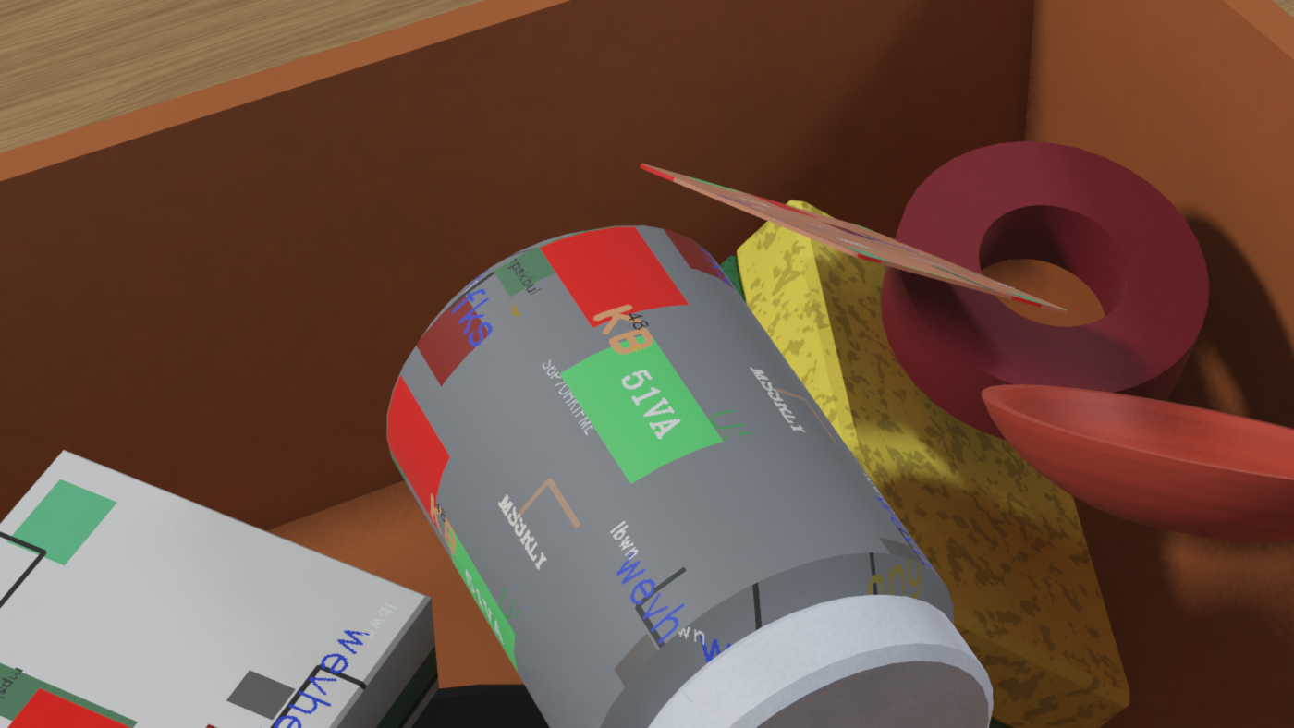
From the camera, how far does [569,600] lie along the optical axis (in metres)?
0.56

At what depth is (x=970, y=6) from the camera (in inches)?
30.30

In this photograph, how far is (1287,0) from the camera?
237.1cm

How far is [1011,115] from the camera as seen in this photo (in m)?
0.80

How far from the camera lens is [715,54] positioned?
74.0cm

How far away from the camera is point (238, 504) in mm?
750

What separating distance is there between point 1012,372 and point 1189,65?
0.09 m

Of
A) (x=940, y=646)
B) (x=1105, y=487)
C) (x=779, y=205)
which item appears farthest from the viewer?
(x=779, y=205)

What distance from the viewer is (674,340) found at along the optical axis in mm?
575

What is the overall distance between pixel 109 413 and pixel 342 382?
55mm

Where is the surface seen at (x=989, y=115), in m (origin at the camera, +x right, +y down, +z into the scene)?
(0.081, -0.059, 0.794)

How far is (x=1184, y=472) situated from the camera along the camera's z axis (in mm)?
607

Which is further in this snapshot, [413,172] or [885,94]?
[885,94]

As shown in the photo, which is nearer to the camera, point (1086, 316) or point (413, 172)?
point (413, 172)

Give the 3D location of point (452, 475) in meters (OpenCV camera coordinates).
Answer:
(-0.034, 0.019, 0.582)

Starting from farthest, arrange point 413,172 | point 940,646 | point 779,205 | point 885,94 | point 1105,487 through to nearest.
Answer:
point 885,94, point 413,172, point 779,205, point 1105,487, point 940,646

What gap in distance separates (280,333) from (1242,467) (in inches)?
8.17

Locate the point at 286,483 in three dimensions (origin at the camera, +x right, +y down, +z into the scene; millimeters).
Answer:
(-81, 27, 753)

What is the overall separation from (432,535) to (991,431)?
0.444 ft

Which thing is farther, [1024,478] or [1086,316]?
[1086,316]

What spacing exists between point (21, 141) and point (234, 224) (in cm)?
161.3

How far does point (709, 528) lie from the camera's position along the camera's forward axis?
54.7 centimetres

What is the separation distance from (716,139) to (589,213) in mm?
34
